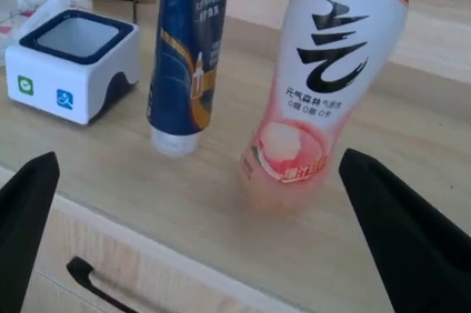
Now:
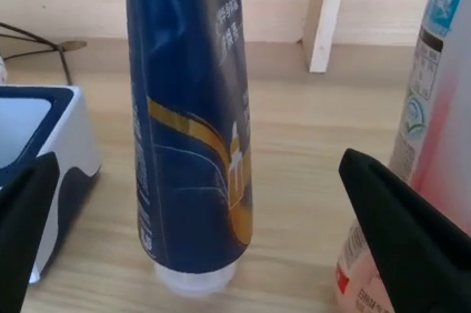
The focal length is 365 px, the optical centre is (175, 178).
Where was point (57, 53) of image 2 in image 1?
[131, 3]
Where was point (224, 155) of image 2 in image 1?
[192, 67]
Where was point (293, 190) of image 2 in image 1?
[252, 125]
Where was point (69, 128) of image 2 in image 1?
[125, 47]
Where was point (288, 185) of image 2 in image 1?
[250, 121]
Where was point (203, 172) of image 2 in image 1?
[180, 71]
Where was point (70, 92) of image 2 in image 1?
[131, 27]
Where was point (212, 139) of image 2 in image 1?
[187, 56]
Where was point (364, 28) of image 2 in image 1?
hidden
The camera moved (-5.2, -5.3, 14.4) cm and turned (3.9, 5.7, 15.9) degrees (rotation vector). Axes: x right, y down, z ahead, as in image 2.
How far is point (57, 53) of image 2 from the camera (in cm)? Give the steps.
Same point in image 1: (131, 3)
Lens distortion: small
Corrected for the turn = (131, 3) rotated by (-3.9, -5.7, -15.9) degrees = (53, 52)
Shift in x = 53 − 57 = -4 px, too small to triangulate
Depth ≈ 49.6 cm
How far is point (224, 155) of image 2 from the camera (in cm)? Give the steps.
Same point in image 1: (192, 67)
Lens distortion: small
Corrected for the turn = (192, 67) rotated by (-3.9, -5.7, -15.9) degrees = (129, 98)
Shift in x = 129 − 224 = -95 px
Pixels from centre = 129 − 175 = -46 px
Depth = (focal length × move right − pixels from centre × move ahead) ÷ shift = (365 × (-5.2) − (-46) × 14.4) ÷ (-95) = (-1898 − (-662.4)) ÷ (-95) = -1235.6 ÷ (-95) = 13.0 cm
